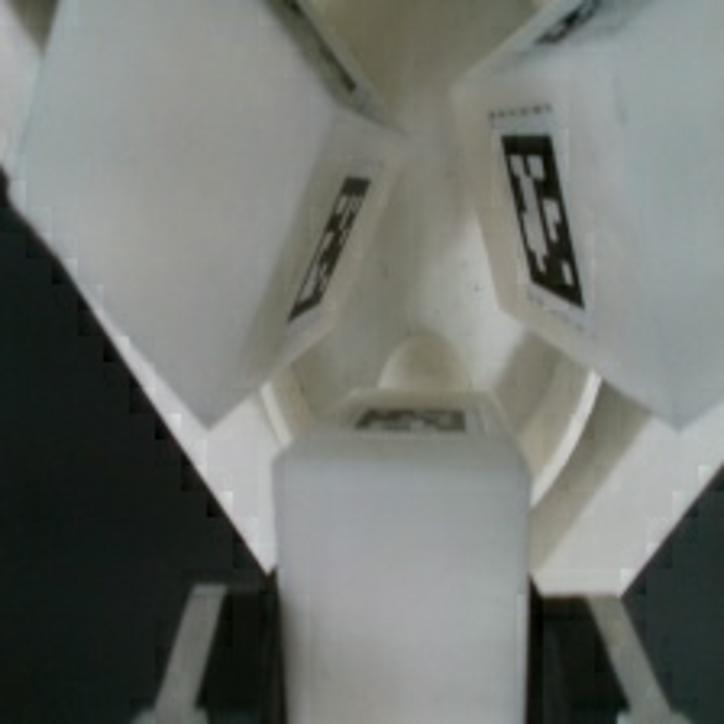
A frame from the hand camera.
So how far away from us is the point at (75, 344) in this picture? Roughly 177 millimetres from the viewpoint.
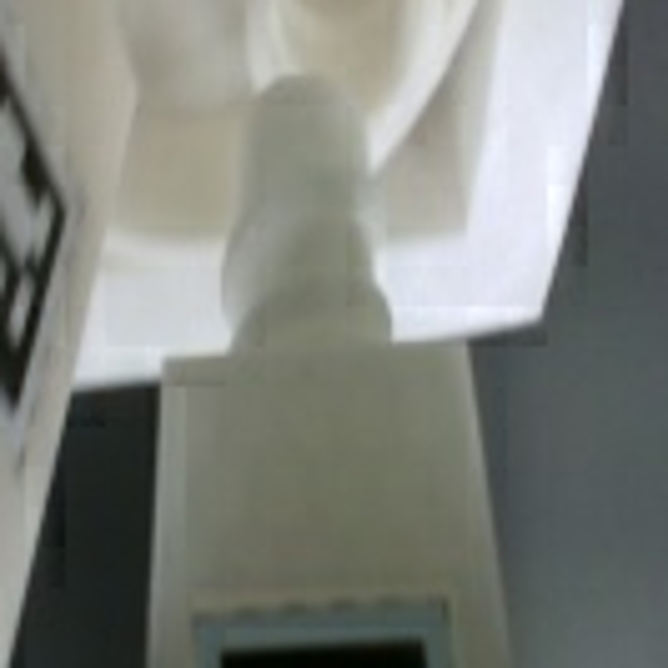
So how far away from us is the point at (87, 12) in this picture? Roughly 118 millimetres from the viewpoint.
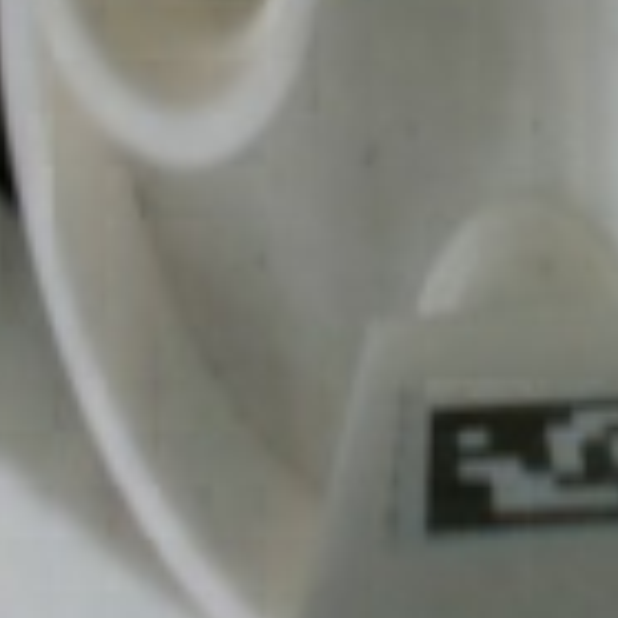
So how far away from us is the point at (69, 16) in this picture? Roughly 124 millimetres from the viewpoint.
